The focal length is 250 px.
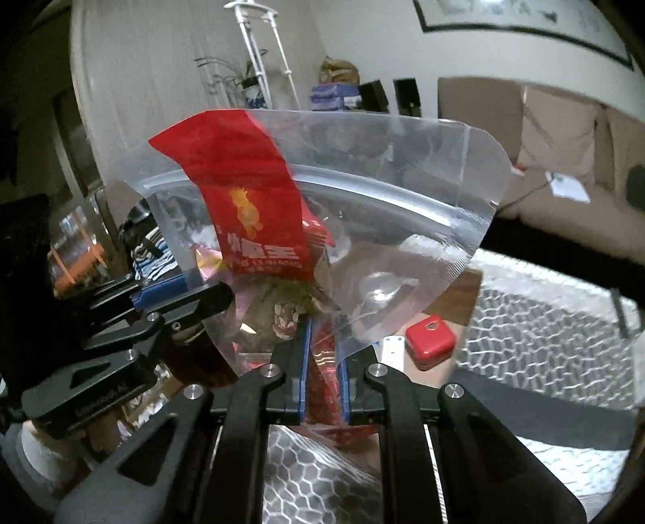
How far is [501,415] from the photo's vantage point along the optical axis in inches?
11.28

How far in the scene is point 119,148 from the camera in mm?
878

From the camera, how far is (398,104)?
152.1cm

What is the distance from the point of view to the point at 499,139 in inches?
41.39

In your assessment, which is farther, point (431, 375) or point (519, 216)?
point (519, 216)

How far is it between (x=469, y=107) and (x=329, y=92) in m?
1.011

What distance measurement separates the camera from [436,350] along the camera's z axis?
1.252 ft

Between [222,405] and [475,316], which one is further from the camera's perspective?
[475,316]

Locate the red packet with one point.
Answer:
(250, 202)

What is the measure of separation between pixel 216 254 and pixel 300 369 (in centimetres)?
9.0

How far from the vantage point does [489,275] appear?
1.771 feet

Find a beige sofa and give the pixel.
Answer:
(564, 133)

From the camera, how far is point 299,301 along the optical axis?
4.91 inches

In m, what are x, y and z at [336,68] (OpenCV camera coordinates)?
(0.124, -1.485, 1.504)

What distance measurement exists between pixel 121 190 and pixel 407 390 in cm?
133.0

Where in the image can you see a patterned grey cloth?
[544, 323]

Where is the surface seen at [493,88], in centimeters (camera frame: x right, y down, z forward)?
(101.6, -101.6, 92.6)

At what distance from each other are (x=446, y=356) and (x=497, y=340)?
13.0 centimetres

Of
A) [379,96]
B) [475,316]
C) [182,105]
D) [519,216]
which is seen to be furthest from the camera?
[379,96]

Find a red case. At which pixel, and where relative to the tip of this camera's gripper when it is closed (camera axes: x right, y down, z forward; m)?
(429,343), offset (0.192, 0.109, 0.265)

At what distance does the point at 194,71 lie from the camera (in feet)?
3.215
